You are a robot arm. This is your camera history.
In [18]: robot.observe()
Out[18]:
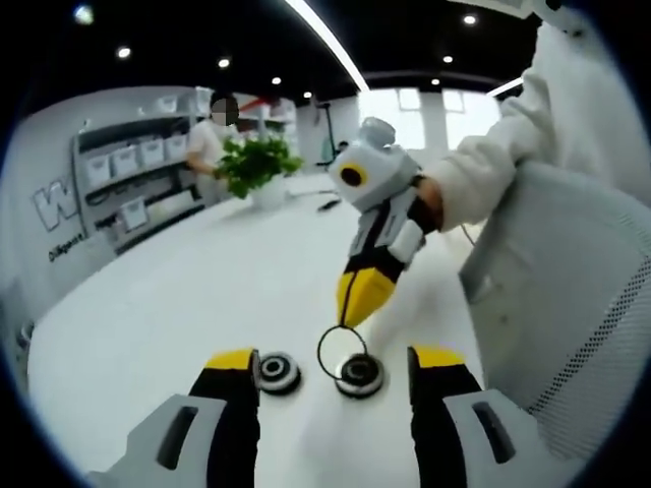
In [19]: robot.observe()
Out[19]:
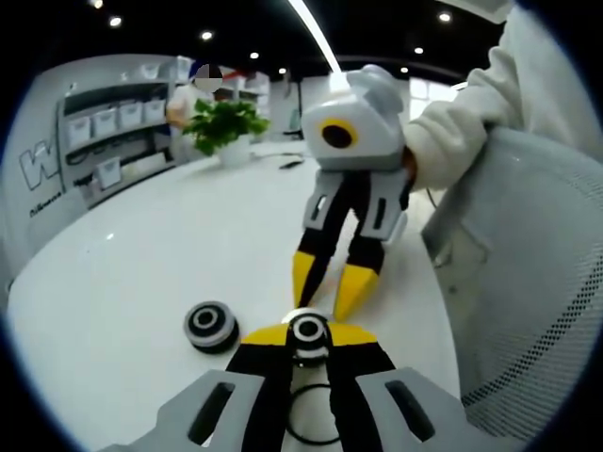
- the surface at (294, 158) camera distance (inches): 31.8
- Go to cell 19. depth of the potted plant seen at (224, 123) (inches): 24.6
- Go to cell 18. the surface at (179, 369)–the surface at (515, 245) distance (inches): 17.1
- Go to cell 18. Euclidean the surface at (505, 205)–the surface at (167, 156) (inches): 97.9
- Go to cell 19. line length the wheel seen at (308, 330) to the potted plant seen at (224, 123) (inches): 29.5
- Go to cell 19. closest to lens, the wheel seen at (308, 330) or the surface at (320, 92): wheel seen at (308, 330)
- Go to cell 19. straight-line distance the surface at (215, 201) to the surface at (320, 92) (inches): 192.2
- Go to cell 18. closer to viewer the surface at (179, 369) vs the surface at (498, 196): surface at (179, 369)
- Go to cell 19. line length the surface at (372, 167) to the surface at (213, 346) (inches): 7.1
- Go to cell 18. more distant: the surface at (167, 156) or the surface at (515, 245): surface at (167, 156)
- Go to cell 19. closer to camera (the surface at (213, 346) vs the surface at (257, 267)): surface at (213, 346)
